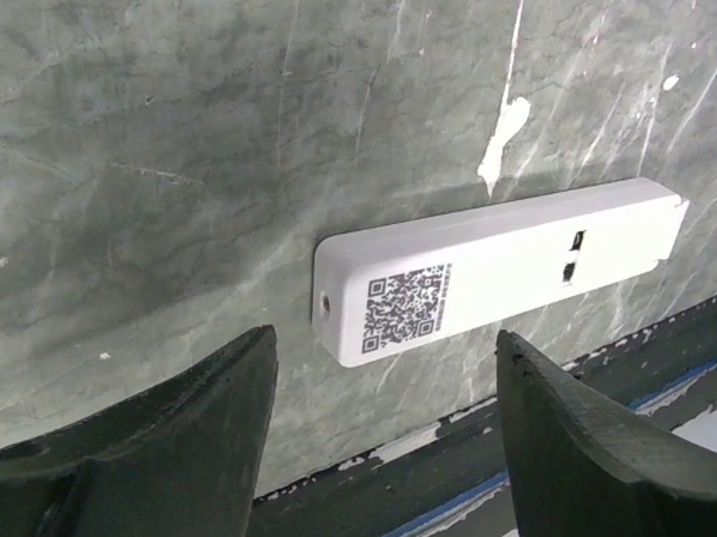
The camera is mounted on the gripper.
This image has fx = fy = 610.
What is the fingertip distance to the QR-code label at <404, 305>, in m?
That's about 0.029 m.

